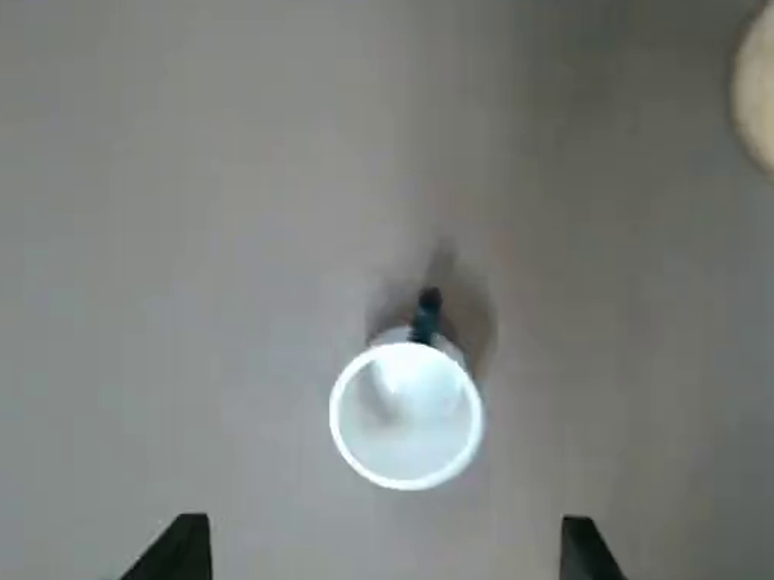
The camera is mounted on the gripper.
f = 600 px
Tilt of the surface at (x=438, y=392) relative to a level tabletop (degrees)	5
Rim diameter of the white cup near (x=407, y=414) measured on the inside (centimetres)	8.9
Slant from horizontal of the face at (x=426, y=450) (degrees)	83
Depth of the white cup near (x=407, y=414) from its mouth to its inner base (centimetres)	7.6
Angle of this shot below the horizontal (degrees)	82
